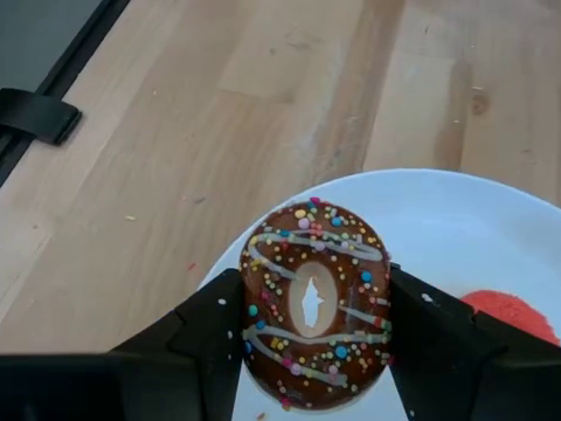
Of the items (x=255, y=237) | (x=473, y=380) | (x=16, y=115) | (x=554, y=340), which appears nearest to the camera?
(x=473, y=380)

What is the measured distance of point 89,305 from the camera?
16.8cm

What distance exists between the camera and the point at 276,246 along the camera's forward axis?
9.6cm

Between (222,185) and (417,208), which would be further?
(222,185)

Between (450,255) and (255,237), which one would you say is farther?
(450,255)

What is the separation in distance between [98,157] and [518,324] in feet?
0.678

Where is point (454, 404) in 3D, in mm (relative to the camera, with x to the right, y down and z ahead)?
(31, 34, 67)

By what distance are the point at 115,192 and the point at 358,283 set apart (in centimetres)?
14.8

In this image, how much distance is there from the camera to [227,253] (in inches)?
6.22

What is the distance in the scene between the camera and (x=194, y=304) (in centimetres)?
7.7

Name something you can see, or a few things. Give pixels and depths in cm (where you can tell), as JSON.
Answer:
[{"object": "red mini donut", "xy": [506, 316]}, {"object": "chocolate-sprinkled donut", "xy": [314, 301], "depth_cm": 8.9}]

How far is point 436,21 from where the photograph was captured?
23.4 cm

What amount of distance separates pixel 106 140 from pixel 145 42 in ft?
0.249

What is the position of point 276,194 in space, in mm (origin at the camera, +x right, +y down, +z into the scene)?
(-2, -8, 188)

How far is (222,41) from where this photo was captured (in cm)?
23.5

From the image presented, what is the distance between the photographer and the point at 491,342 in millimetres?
63

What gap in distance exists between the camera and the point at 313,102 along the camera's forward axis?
0.694 feet

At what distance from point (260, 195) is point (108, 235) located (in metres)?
0.076
